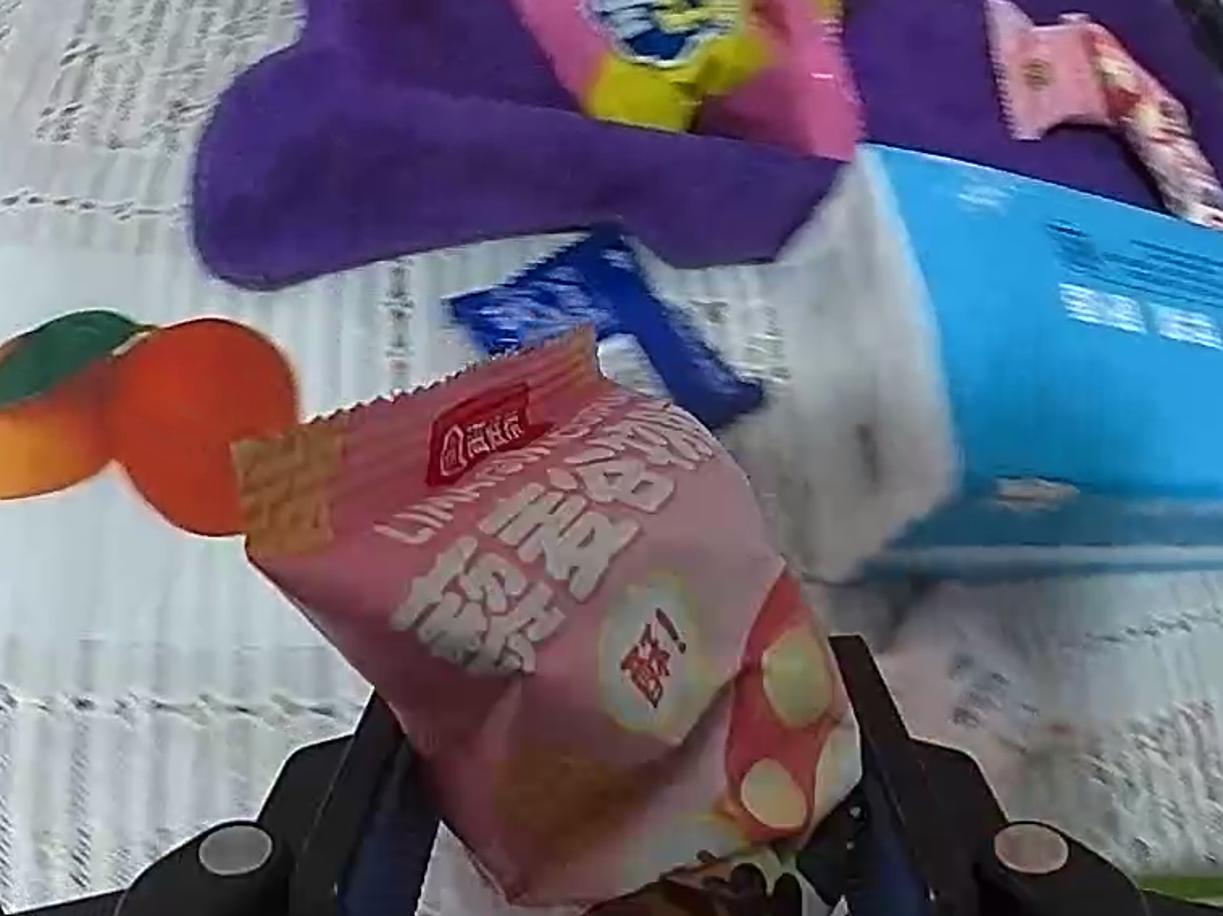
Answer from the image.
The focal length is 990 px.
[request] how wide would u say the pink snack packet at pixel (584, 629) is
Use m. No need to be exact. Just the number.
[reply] 0.04
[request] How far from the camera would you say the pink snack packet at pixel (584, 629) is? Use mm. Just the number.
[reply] 88
